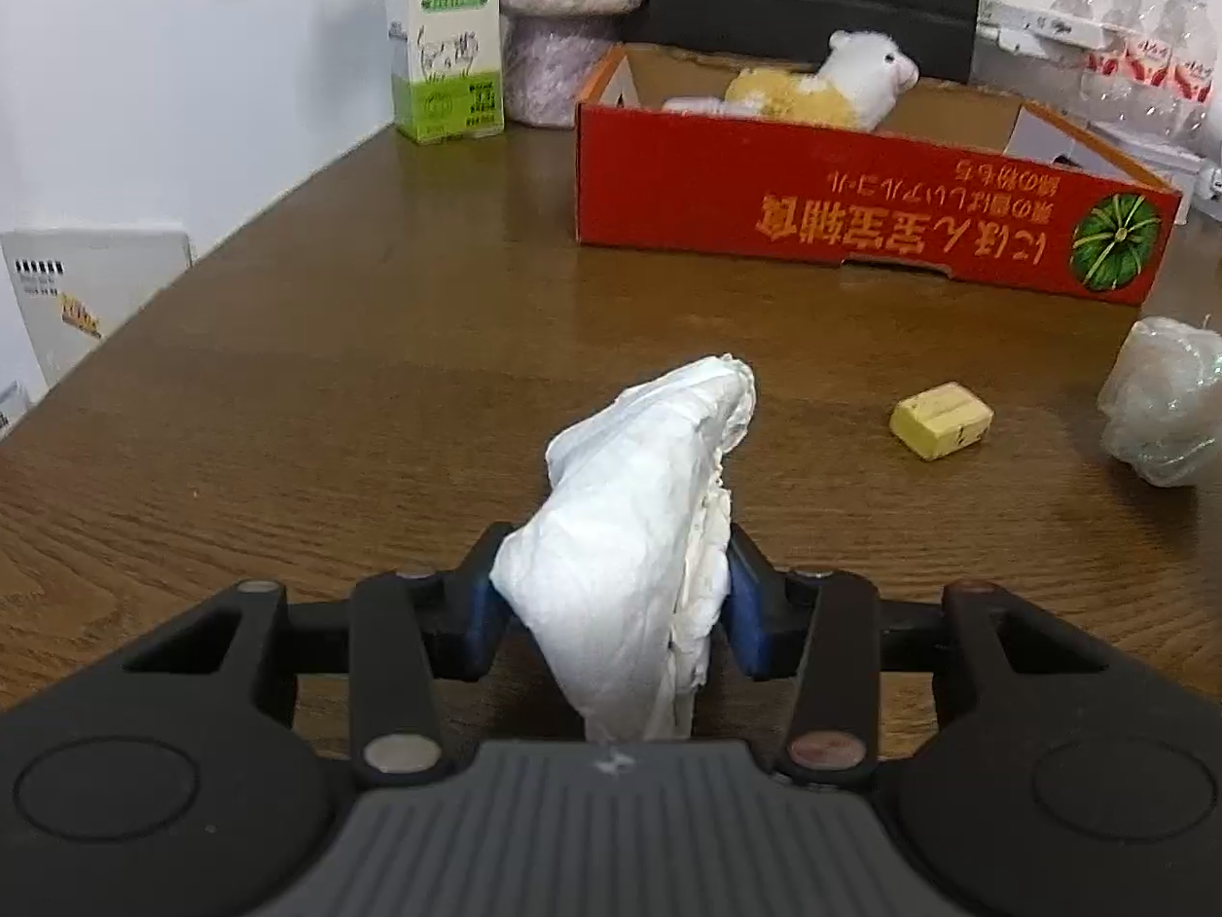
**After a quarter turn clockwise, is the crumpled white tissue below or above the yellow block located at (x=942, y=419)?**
Above.

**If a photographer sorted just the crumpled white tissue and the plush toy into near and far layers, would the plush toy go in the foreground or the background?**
The background.

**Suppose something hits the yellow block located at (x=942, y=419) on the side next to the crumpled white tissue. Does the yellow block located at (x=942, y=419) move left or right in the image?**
Right.

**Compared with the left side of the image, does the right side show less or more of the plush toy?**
More.

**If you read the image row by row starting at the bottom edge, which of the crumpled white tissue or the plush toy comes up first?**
The crumpled white tissue.

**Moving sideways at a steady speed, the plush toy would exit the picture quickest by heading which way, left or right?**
Right.

